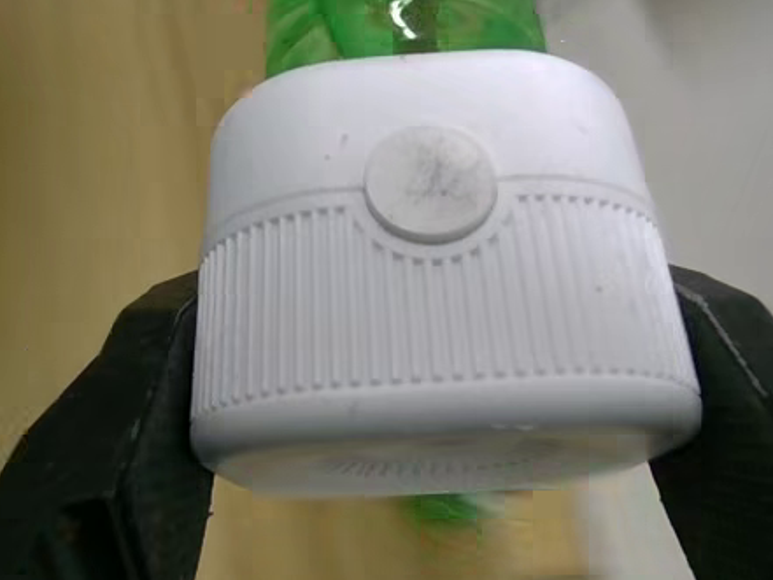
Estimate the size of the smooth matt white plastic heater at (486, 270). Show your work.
Actual size ≈ 5.0 cm
Edges: (200, 285), (665, 261)
Size in the image = √((665 − 200)² + (285 − 261)²) = 466 px
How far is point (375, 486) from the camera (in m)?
0.08
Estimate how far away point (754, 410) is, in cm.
6.2
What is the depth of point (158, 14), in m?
0.33
